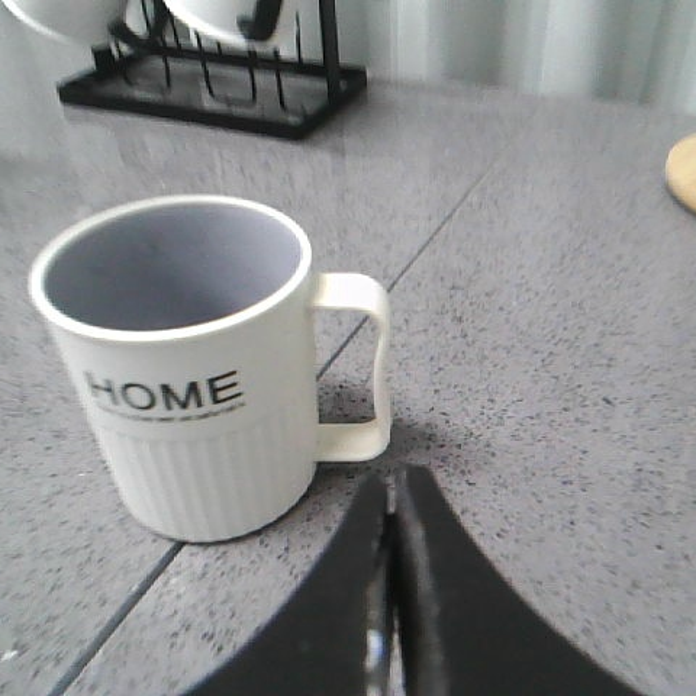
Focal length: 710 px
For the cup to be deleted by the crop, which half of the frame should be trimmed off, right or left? left
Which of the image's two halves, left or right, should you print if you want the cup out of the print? right
